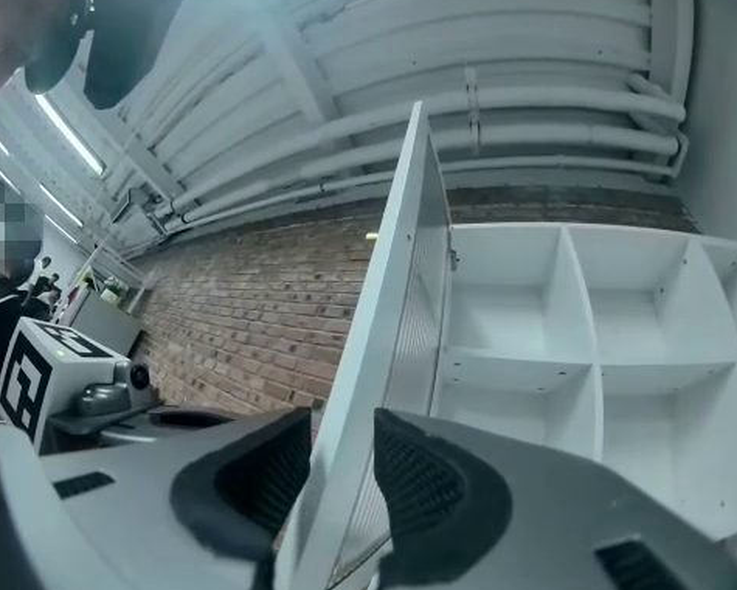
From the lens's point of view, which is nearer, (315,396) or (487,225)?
(487,225)

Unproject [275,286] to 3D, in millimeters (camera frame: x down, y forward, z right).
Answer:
(-44, 1109, -463)

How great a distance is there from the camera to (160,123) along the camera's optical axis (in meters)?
1.26

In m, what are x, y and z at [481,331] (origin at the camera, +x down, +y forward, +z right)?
(0.099, 0.617, 0.312)

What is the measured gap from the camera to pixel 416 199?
0.23m

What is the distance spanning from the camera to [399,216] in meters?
0.19

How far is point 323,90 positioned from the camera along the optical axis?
3.331 feet

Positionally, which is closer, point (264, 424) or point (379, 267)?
point (264, 424)

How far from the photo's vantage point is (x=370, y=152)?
1009 mm

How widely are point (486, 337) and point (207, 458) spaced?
66.8 centimetres

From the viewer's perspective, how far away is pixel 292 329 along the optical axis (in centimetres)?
92.0

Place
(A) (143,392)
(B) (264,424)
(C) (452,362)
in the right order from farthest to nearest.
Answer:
(C) (452,362) > (A) (143,392) > (B) (264,424)

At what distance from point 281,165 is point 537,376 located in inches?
59.48

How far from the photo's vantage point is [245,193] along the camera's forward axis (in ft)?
4.43

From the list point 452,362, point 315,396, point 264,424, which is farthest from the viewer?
point 315,396

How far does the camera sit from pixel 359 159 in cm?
104.1

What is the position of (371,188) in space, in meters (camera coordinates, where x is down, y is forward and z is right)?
(-0.596, 1.253, 0.025)

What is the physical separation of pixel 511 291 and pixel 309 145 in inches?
42.22

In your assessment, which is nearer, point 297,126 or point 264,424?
point 264,424

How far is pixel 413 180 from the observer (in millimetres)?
232

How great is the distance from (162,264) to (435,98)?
9.289ft

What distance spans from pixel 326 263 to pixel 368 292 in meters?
0.96

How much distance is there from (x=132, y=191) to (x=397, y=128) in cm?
291.1
